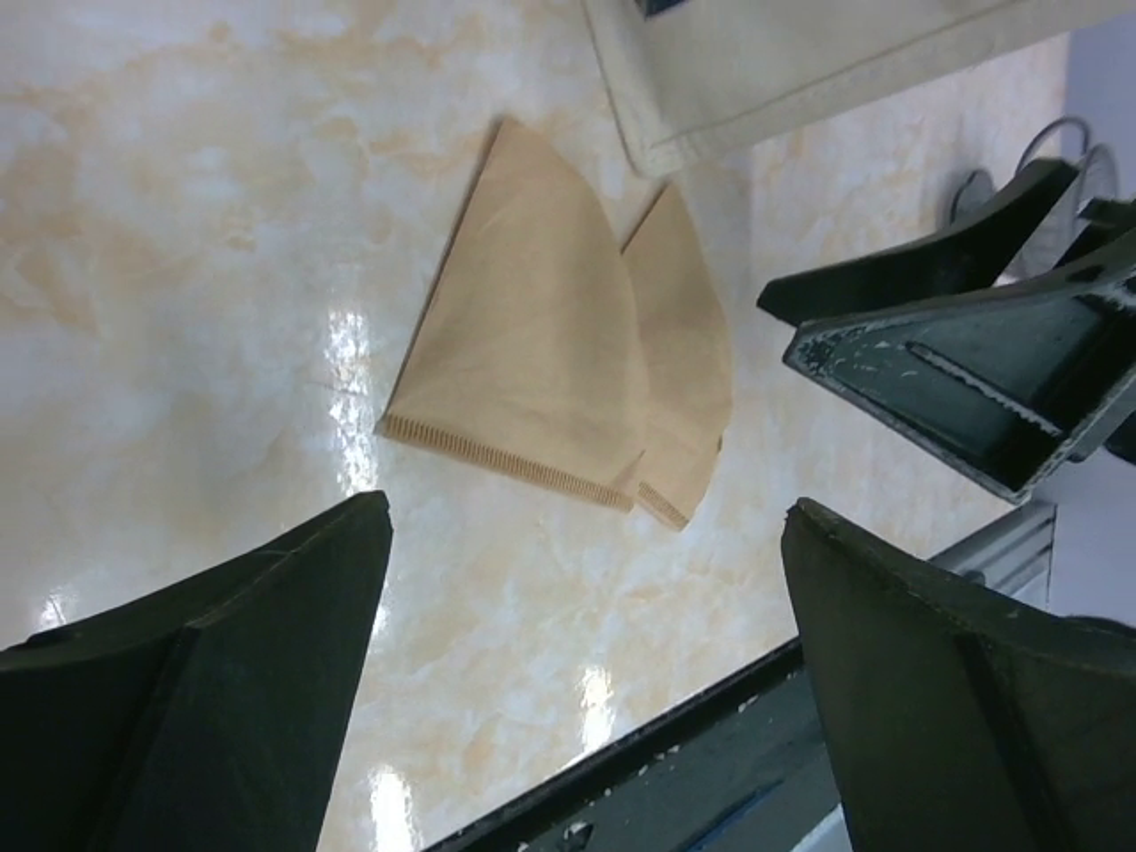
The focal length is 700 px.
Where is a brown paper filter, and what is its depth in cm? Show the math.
Location: (522, 382)
Edges: (504, 473), (593, 194)
Size in pixels = sqrt((593 - 504)^2 + (473 - 194)^2) = 293 px
Actual size ≈ 11.1 cm
Depth = focal length * actual size / size in pixels = 700 * 11.1 / 293 = 26.5 cm
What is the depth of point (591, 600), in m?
0.295
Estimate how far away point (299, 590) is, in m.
0.104
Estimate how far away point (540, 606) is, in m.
0.276
